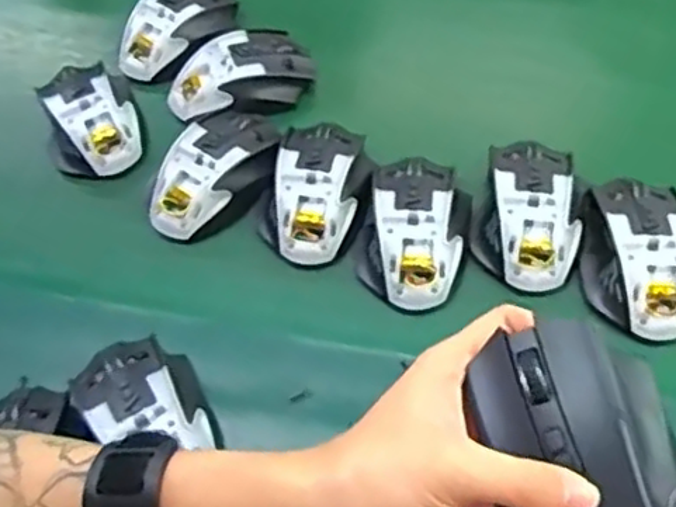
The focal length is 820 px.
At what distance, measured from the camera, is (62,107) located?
0.62 metres

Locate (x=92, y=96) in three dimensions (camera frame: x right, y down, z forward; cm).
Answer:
(-19.1, -12.2, 62.2)

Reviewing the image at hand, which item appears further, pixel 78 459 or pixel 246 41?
pixel 246 41

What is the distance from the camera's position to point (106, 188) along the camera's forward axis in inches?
24.69

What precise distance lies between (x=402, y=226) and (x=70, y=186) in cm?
26.8

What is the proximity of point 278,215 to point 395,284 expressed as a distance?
0.310ft

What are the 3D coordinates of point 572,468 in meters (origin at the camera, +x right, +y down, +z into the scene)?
(0.086, 0.079, 0.310)

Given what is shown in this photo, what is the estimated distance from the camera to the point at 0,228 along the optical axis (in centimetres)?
61.9

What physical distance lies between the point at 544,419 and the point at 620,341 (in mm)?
230

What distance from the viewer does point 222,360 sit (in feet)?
1.73

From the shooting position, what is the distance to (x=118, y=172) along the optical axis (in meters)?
0.63

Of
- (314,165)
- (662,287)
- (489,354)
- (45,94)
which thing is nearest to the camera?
(489,354)

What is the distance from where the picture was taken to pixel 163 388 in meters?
0.48

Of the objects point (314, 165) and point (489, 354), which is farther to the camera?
point (314, 165)

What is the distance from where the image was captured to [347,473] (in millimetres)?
310

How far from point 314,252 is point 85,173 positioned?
0.657 ft

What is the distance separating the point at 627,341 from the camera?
0.53 meters

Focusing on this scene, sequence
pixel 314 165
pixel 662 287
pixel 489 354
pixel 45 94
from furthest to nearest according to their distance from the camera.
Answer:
pixel 45 94 → pixel 314 165 → pixel 662 287 → pixel 489 354

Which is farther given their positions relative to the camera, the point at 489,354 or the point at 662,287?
the point at 662,287

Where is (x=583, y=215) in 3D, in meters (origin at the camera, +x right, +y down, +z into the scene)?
(0.169, -0.027, 0.565)

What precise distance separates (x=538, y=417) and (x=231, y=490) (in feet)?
0.41

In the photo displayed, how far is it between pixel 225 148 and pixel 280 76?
8.9 centimetres

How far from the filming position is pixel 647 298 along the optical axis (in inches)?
20.48
